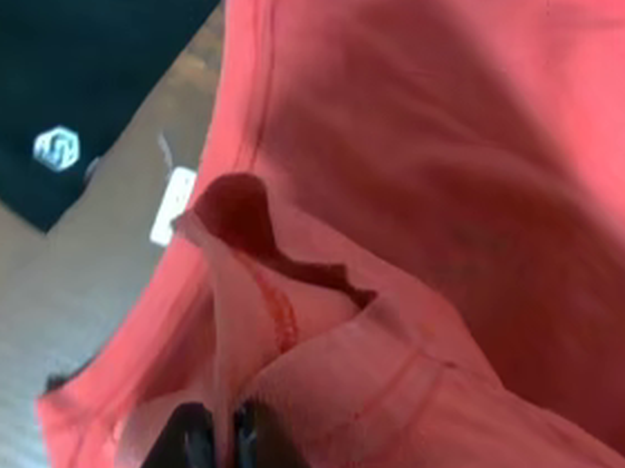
range to pixel (x=170, y=235): 12.0 inches
pixel (x=268, y=23) depth from viewpoint: 11.6 inches
pixel (x=568, y=203) camera distance: 12.4 inches
camera-to-pixel (x=485, y=101) distance: 12.1 inches
pixel (x=92, y=215) camera depth: 11.9 inches
distance from camera to pixel (x=295, y=125): 11.7 inches
depth at pixel (x=59, y=313): 11.9 inches
direct distance pixel (x=170, y=235)–pixel (x=268, y=23): 3.8 inches
